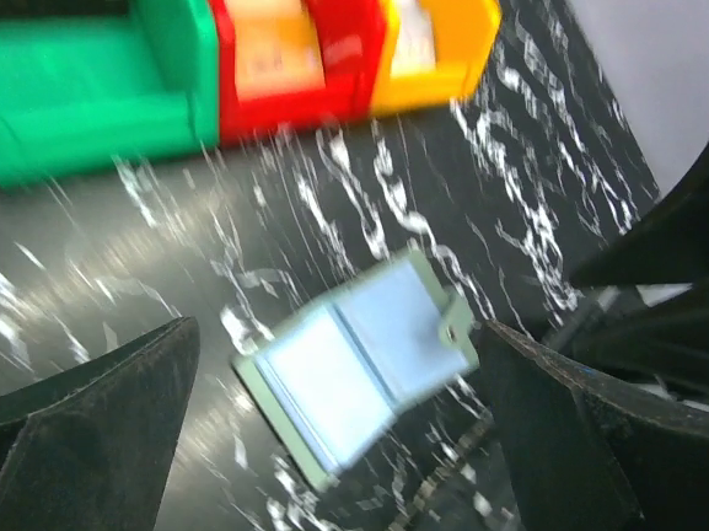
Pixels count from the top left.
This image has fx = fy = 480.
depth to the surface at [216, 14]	25.6cm
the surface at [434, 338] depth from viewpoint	35.0cm
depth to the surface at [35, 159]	23.9cm
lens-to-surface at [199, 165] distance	31.8cm
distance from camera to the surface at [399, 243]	39.6cm
